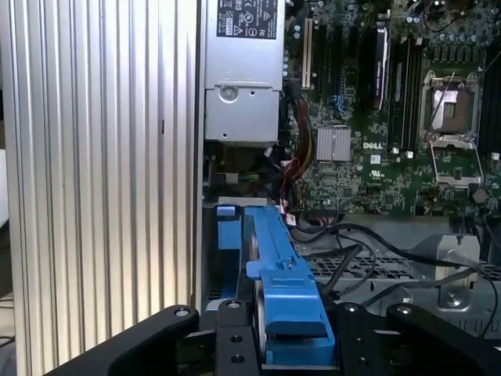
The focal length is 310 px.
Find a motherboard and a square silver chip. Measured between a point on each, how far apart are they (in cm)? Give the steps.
Motherboard: pixel (399, 76), depth ≈ 40.3 cm
Square silver chip: pixel (333, 140), depth ≈ 40.9 cm
Difference in the image plane ≈ 12.0 cm
Depth difference = 40.9 - 40.3 = 0.6 cm
Straight-line distance = √(difference in the image plane² + depth difference²) = √(12.0² + 0.6²) = 12.0 cm
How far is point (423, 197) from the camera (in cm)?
42.6
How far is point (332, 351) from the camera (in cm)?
9.6
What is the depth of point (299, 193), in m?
0.419
